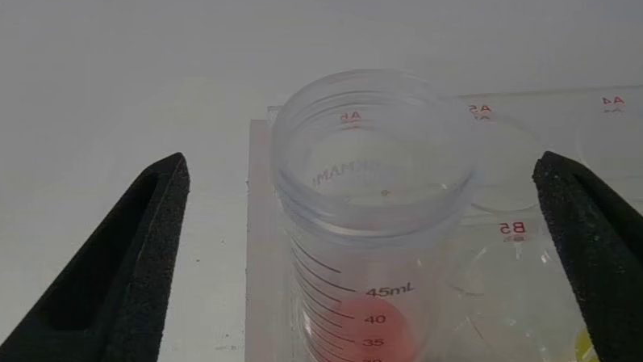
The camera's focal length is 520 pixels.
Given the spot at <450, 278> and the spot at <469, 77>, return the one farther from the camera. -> The spot at <469, 77>.
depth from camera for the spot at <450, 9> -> 27.0 cm.
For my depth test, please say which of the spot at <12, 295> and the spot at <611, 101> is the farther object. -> The spot at <611, 101>.
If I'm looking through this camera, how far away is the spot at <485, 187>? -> 21.4 cm.
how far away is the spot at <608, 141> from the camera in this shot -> 22.5 cm.
